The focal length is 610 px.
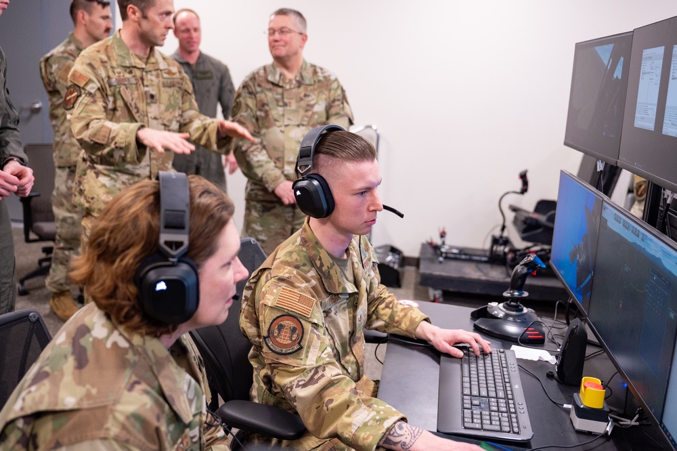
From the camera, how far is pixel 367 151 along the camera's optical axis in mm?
1500

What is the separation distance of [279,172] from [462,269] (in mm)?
1477

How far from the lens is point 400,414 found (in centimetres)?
119

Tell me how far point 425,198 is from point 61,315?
243 cm

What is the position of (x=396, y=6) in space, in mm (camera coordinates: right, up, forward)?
(387, 1464, 4078)

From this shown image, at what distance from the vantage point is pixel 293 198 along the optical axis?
2924 mm

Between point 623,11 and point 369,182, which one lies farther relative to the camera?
point 623,11

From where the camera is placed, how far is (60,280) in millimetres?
3256

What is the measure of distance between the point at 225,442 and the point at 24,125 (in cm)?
437

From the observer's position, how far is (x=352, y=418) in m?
1.19

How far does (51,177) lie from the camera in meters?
3.91

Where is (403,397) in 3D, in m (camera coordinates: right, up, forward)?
(0.15, -0.38, 1.36)

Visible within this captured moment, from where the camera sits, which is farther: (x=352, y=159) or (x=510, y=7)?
(x=510, y=7)

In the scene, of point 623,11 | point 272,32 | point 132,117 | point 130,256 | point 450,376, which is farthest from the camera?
point 623,11

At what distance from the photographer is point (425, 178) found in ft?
14.0

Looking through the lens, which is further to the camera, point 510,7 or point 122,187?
point 510,7

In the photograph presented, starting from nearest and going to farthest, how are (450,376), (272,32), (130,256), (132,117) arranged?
(130,256) < (450,376) < (132,117) < (272,32)

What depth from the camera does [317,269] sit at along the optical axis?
144 centimetres

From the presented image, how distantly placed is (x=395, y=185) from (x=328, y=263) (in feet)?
9.60

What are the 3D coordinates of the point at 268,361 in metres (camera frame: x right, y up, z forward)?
(-0.15, -0.29, 1.31)

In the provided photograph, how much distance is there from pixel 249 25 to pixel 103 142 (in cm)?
231

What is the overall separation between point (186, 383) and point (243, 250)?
2.70 feet

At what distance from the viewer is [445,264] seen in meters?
3.93
